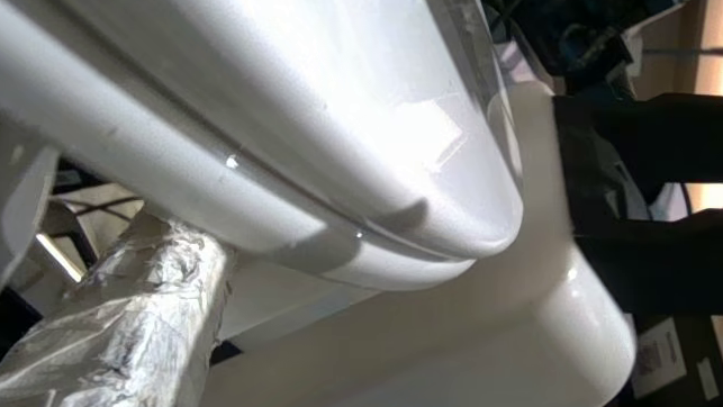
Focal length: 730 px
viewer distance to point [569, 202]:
25.3 cm
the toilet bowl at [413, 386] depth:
25.7 cm
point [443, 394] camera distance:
25.8 cm
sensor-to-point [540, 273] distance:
23.8 cm
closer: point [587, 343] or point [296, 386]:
point [587, 343]
